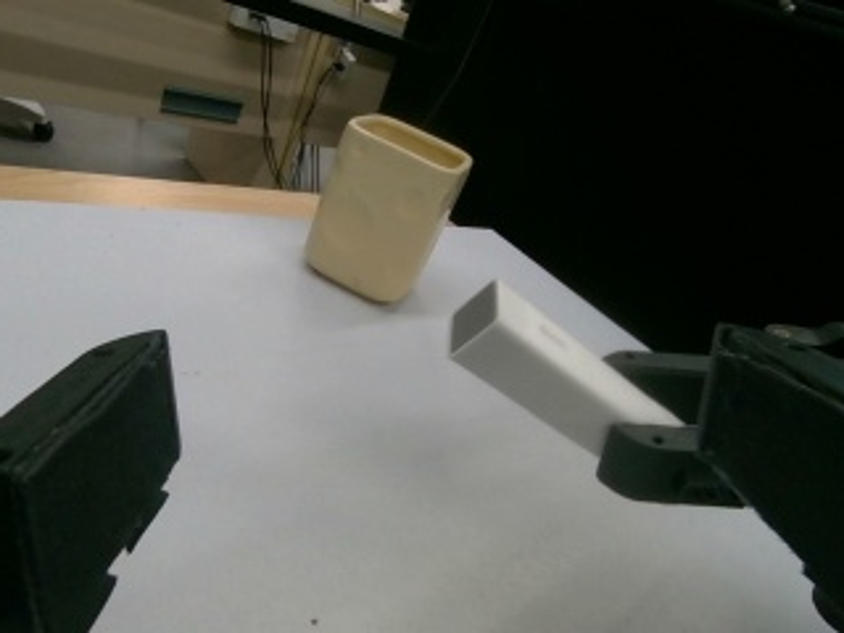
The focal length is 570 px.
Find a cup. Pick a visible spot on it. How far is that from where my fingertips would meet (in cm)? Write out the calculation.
Where the fingertips would meet: at (426, 354), depth ≈ 11.4 cm
Cup: at (399, 167), depth ≈ 36.3 cm
Forward = object depth − fingertip depth = 36.3 − 11.4 = 24.9 cm
Right of the fingertips ≈ 0.4 cm
Down from the fingertips ≈ -10.2 cm
Straight-line distance = √(forward² + right² + down²) = √(24.9² + 0.4² + (-10.2)²) = 26.9 cm
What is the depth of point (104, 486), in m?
0.070
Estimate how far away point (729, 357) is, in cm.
8.6
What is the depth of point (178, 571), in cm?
20.1
